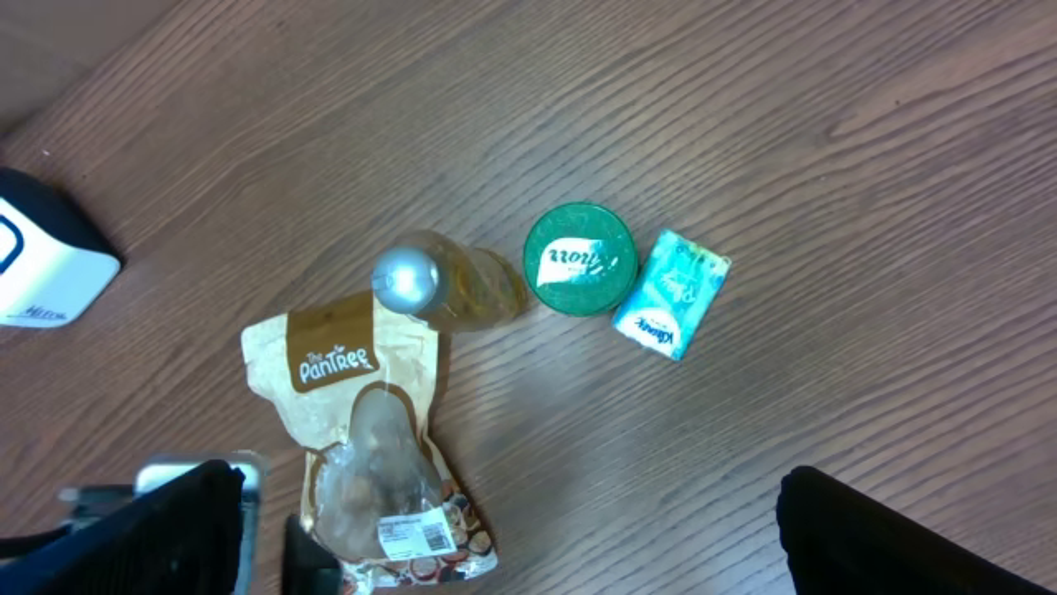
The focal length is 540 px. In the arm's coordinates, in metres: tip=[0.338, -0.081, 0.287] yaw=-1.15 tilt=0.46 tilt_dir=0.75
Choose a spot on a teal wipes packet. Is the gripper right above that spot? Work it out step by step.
Teal wipes packet: pixel (658, 316)
Going straight down, the gripper lands at: (590, 346)
Offset right in the image ≈ 0.045 m
Offset up in the image ≈ 0.023 m
Image right, in the arm's axes = (cos(yaw), sin(yaw)) = (cos(-1.15), sin(-1.15)) = (0.408, -0.913)
Image up, in the arm's axes = (-sin(yaw), cos(yaw)) = (0.913, 0.408)
Move = offset right · image right + offset up · image up = 0.045 · (0.408, -0.913) + 0.023 · (0.913, 0.408) = (0.039, -0.032) m
Target = tip + move = (0.338, -0.081) + (0.039, -0.032) = (0.377, -0.113) m
Length of the move = √(0.039² + (-0.032)²) = 0.050 m
Lined up (within 0.02 m)? 0.050 ≥ 0.02, so no
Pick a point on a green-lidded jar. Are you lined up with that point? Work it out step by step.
Green-lidded jar: pixel (582, 257)
Going straight down, the gripper lands at: (590, 346)
Offset right in the image ≈ -0.001 m
Offset up in the image ≈ 0.057 m
Image right, in the arm's axes = (cos(yaw), sin(yaw)) = (cos(-1.15), sin(-1.15)) = (0.408, -0.913)
Image up, in the arm's axes = (-sin(yaw), cos(yaw)) = (0.913, 0.408)
Move = offset right · image right + offset up · image up = -0.001 · (0.408, -0.913) + 0.057 · (0.913, 0.408) = (0.052, 0.024) m
Target = tip + move = (0.338, -0.081) + (0.052, 0.024) = (0.390, -0.057) m
Length of the move = √(0.052² + 0.024²) = 0.057 m
Lined up (within 0.02 m)? 0.057 ≥ 0.02, so no
